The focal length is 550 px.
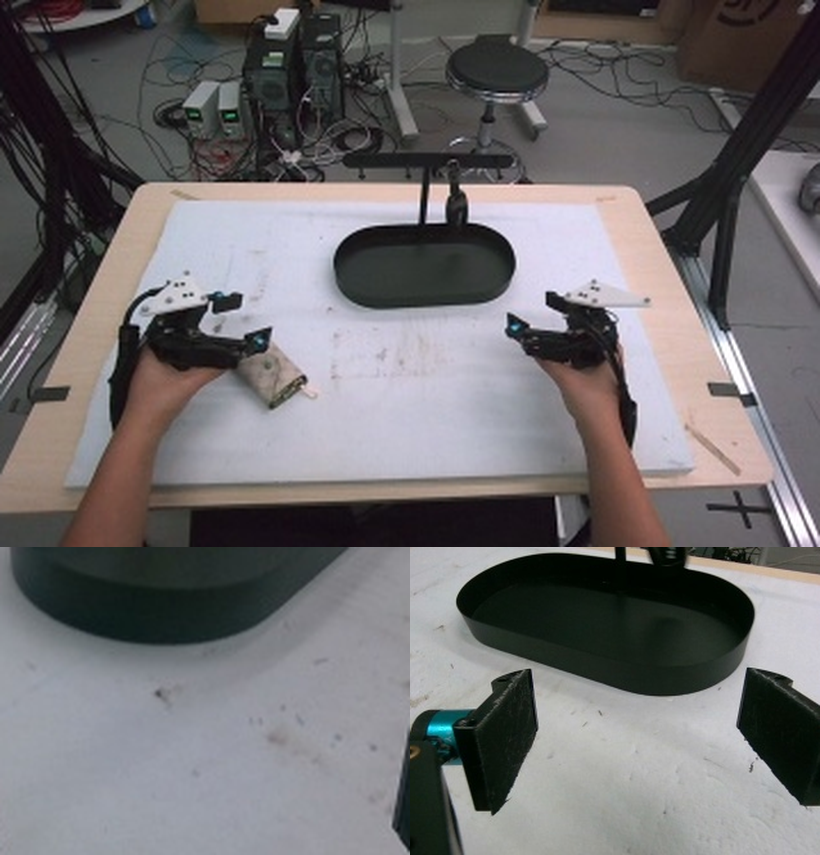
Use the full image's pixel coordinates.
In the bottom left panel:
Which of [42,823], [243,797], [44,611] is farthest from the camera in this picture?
[44,611]

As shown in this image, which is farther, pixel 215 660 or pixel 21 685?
pixel 215 660

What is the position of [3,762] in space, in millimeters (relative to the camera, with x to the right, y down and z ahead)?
(-75, 23, 198)

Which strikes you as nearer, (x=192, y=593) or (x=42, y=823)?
(x=42, y=823)

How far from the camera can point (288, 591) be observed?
0.301 meters

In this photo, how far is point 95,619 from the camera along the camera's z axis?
0.255 meters

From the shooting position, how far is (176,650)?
0.263 metres

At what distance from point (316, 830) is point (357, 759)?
0.042 metres

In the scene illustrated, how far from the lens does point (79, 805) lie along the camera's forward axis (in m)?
0.189

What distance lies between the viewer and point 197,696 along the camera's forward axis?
0.240m

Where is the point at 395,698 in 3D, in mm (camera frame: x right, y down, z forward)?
(85, -1, 259)

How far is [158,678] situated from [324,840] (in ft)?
0.326

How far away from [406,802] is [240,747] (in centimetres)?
11.8

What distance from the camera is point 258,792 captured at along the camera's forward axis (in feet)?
0.674

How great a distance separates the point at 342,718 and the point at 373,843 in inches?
2.48

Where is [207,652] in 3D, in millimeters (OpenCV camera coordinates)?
(0, -22, 265)

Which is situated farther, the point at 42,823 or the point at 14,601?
the point at 14,601

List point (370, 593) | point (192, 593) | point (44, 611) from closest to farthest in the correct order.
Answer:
point (192, 593) < point (44, 611) < point (370, 593)

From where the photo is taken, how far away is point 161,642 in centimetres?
26.1

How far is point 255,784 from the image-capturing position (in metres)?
0.208

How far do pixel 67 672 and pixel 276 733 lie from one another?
93 mm

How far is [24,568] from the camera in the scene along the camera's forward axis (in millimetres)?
265

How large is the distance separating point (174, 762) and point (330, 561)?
18.7 centimetres
